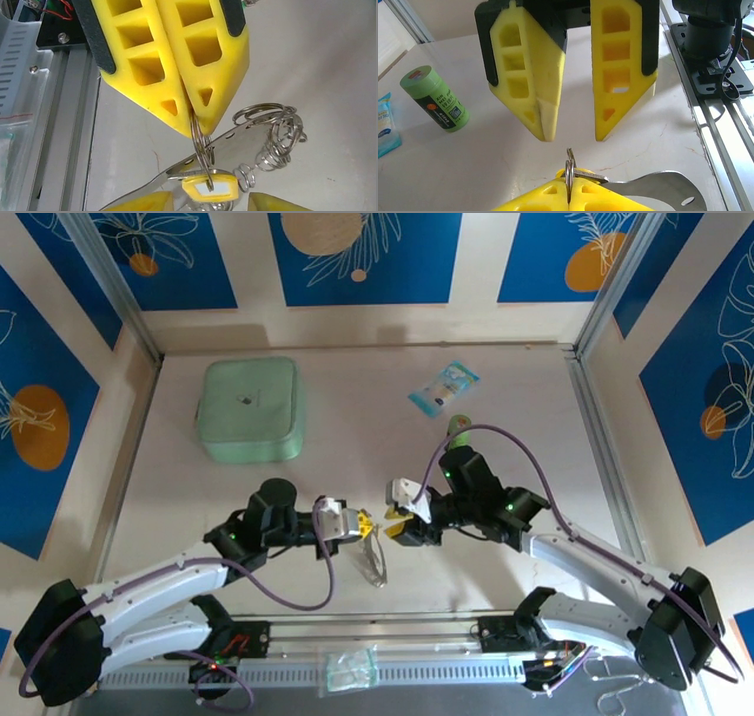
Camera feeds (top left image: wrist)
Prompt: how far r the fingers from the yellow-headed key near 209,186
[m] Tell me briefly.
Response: Measured at the fingertips, my distance to the yellow-headed key near 209,186 is 0.012 m.

